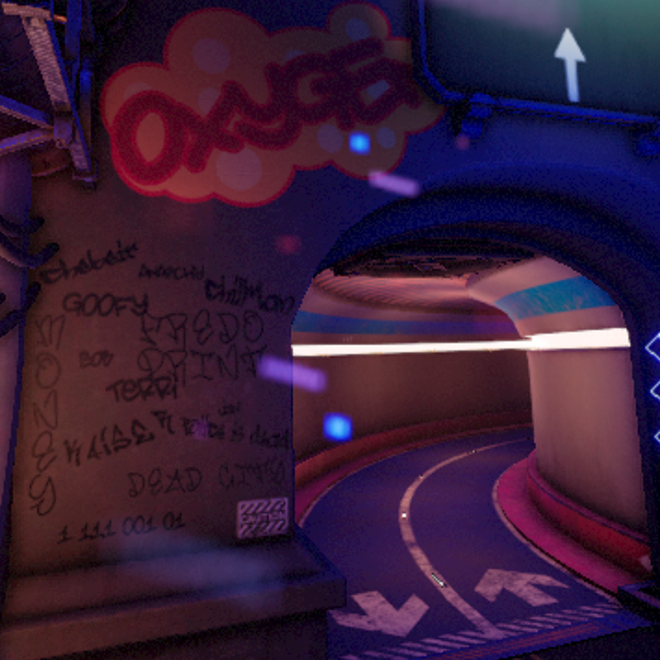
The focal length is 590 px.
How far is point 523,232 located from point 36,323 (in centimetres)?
1382

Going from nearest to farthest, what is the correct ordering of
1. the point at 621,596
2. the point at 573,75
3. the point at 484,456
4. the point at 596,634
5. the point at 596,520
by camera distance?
the point at 573,75 < the point at 596,634 < the point at 621,596 < the point at 596,520 < the point at 484,456

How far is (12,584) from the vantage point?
9.84 m

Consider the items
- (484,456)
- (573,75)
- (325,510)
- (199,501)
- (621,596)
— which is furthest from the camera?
(484,456)

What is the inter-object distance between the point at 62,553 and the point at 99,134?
7062 millimetres

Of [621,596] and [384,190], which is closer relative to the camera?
[384,190]

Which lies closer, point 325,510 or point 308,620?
point 308,620

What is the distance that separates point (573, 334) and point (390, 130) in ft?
54.5

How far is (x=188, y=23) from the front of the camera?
10979 mm

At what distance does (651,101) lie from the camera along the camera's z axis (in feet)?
44.1

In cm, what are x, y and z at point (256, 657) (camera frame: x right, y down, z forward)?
(-119, 532, 1055)

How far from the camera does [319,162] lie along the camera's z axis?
11645 millimetres

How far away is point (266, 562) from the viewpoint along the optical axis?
10.8 meters

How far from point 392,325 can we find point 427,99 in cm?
3791

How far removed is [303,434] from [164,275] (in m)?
29.5

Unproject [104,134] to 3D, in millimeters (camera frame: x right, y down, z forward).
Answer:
(-4044, -3567, 10492)

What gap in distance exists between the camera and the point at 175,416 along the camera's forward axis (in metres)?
10.7

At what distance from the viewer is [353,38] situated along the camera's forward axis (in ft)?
39.3

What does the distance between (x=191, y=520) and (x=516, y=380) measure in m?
55.8

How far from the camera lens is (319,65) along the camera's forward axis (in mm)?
11729

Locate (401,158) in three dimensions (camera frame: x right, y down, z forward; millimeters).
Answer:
(1521, -3675, 12176)

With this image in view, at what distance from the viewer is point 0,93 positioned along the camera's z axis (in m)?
6.83

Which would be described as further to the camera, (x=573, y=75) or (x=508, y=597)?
(x=508, y=597)
